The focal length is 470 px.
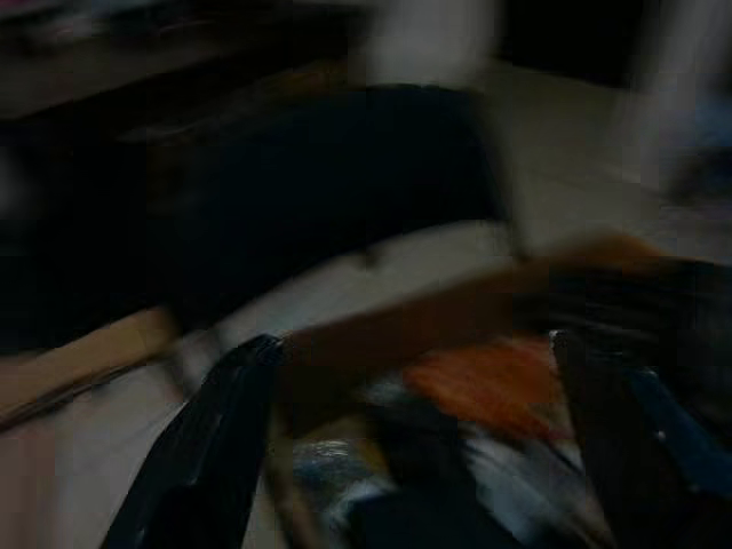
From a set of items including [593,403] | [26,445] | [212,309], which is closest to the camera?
[593,403]

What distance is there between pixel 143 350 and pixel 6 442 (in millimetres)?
72

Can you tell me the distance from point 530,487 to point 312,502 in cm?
20.2

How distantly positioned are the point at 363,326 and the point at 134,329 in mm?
253

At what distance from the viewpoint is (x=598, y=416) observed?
8.8 cm

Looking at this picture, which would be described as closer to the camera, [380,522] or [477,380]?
[380,522]

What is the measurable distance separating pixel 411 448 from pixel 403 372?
3.93 inches

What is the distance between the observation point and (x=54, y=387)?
0.240 meters

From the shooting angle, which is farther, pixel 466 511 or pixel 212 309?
pixel 212 309

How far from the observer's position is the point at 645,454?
73mm

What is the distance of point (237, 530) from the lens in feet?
0.254

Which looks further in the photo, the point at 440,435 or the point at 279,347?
the point at 440,435

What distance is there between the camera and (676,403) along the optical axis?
7.6cm

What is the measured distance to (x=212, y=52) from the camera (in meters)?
0.802

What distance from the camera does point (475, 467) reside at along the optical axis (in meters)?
0.436

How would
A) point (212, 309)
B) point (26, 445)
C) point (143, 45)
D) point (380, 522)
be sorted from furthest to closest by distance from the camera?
point (143, 45) → point (212, 309) → point (380, 522) → point (26, 445)

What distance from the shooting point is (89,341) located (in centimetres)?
26.0

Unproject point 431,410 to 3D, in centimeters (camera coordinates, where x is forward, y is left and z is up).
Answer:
(45.3, -5.7, -12.4)

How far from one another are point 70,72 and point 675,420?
964 mm

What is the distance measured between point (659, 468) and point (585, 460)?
2.4 cm

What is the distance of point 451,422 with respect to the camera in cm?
44.5

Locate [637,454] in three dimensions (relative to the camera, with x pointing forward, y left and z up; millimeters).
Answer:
(75, -42, -28)

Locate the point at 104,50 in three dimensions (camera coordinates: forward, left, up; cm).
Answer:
(83.0, 48.5, 41.8)
